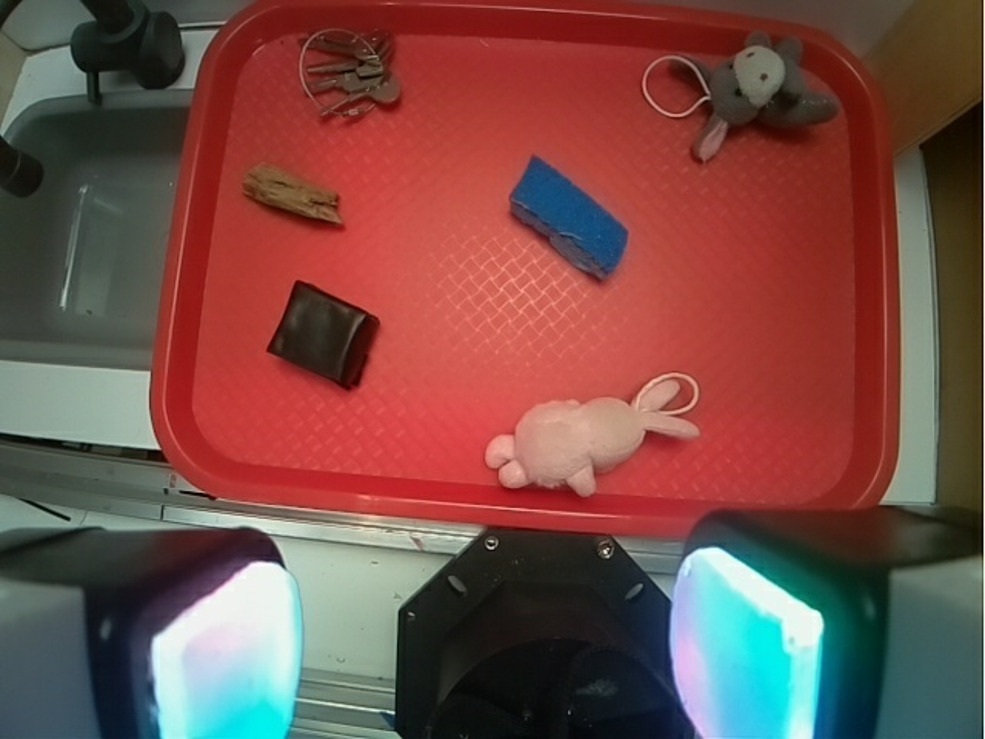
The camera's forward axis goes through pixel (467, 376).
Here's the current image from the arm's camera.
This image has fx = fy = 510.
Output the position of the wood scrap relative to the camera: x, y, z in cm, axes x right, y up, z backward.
[-9.9, 10.1, -28.1]
